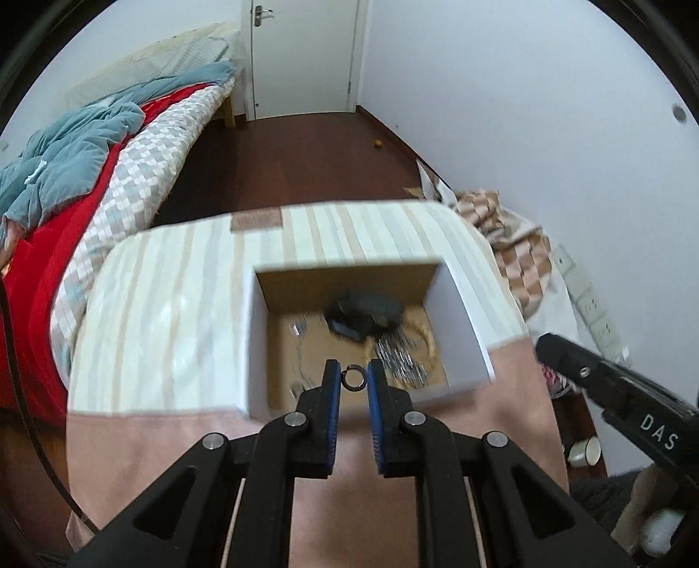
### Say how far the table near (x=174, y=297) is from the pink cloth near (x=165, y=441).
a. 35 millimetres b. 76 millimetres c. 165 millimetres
c

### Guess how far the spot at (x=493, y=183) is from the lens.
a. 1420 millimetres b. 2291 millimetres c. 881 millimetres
c

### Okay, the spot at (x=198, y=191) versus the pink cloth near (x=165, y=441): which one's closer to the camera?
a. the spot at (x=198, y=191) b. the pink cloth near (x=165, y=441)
b

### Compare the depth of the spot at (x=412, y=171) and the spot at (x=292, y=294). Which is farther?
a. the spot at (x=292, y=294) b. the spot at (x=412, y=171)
b

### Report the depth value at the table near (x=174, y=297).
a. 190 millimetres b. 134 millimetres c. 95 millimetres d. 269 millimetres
d

